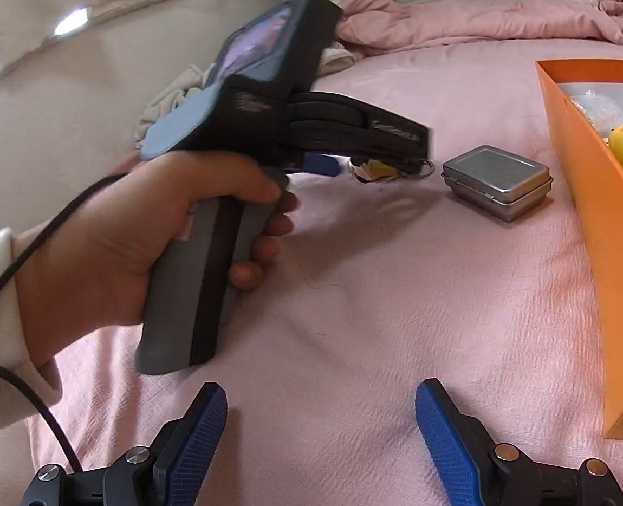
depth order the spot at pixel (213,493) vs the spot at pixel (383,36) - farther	spot at pixel (383,36)
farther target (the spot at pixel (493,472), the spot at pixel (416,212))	spot at pixel (416,212)
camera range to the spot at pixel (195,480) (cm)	7
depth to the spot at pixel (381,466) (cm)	8
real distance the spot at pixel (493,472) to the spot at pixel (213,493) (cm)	10
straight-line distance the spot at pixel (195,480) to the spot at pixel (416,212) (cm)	17
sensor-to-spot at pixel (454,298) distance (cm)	13
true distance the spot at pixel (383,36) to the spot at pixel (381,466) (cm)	119
